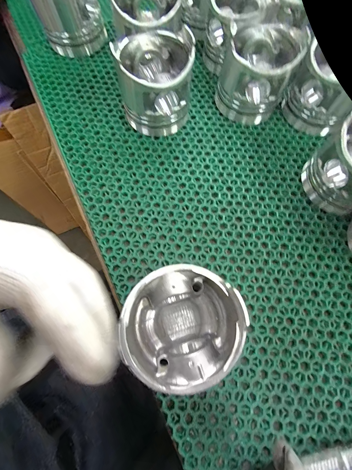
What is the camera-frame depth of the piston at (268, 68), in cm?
30.0
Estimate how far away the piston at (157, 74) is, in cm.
29.1
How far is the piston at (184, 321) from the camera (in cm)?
20.0
